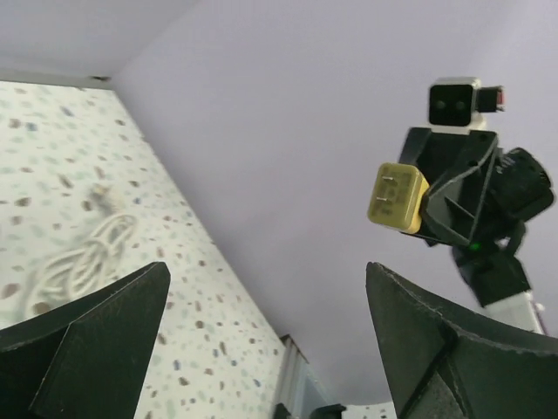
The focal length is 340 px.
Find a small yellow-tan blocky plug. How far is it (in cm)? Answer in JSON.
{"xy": [399, 188], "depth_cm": 22.0}
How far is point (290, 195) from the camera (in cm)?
75.8
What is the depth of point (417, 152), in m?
0.31
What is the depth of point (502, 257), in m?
0.36
